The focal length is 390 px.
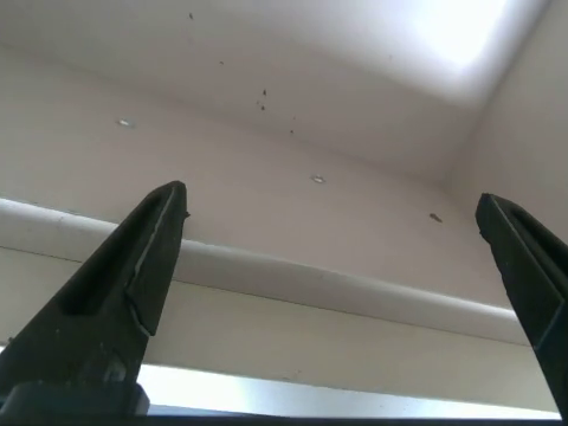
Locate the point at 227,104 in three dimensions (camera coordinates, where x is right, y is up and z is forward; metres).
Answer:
(-0.034, 0.065, 0.233)

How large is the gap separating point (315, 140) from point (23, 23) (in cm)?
16.7

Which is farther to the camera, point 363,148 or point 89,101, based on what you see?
point 363,148

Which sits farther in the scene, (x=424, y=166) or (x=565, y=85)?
(x=424, y=166)

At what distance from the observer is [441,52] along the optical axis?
226mm

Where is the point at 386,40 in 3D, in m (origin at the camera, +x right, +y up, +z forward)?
(0.059, 0.100, 0.221)

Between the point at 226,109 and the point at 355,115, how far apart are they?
0.081 m

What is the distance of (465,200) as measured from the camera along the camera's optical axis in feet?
0.799

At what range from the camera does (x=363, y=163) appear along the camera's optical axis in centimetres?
25.5

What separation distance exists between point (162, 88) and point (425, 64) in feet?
0.508

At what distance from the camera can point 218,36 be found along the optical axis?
0.212 meters

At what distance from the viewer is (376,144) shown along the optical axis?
0.838ft

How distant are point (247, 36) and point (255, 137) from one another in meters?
0.055

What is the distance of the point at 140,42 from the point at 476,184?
0.211 metres

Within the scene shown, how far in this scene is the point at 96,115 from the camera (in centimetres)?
17.3

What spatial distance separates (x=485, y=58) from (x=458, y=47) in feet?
0.063

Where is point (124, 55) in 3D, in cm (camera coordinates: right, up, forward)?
(-8.3, 8.3, 20.5)

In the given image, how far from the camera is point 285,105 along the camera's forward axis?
0.238 meters

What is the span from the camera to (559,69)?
0.194 meters

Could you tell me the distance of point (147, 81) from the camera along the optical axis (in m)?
0.213
